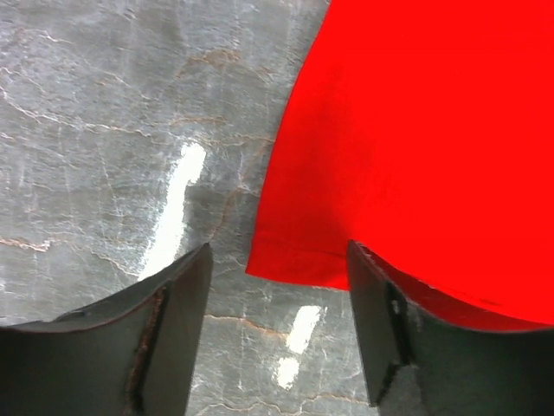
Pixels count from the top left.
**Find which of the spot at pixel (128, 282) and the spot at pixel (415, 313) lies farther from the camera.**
spot at pixel (128, 282)

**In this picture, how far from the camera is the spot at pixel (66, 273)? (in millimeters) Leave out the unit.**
149

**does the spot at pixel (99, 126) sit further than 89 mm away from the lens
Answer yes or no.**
yes

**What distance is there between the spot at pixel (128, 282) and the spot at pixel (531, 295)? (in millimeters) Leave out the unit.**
193

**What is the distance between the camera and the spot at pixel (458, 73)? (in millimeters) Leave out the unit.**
148

